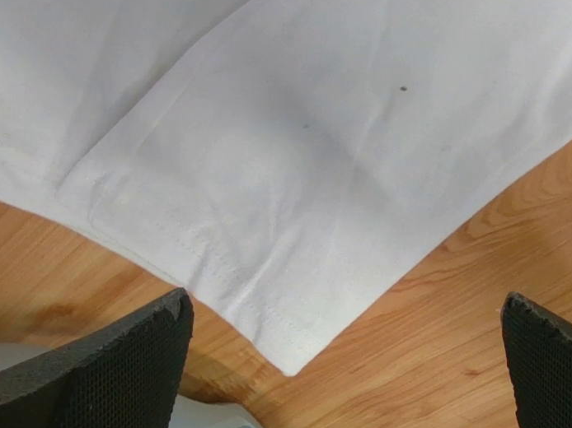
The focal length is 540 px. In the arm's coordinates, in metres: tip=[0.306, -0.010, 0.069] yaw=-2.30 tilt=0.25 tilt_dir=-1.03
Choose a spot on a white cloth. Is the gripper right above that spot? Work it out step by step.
White cloth: pixel (258, 101)
Spot straight below the gripper: (334, 187)
Offset right in the picture ≈ -0.026 m
Offset up in the picture ≈ 0.035 m
Picture right, in the arm's axes = (cos(yaw), sin(yaw)) = (cos(-2.30), sin(-2.30)) = (-0.666, -0.746)
Picture up, in the arm's axes = (-sin(yaw), cos(yaw)) = (0.746, -0.666)
Move = offset right × picture right + offset up × picture up = -0.026 × (-0.666, -0.746) + 0.035 × (0.746, -0.666) = (0.043, -0.004) m
Goal = tip + move = (0.306, -0.010) + (0.043, -0.004) = (0.349, -0.014) m
Distance to move = √(0.043² + (-0.004)²) = 0.043 m
Lined up (within 0.02 m)? 0.043 ≥ 0.02, so no
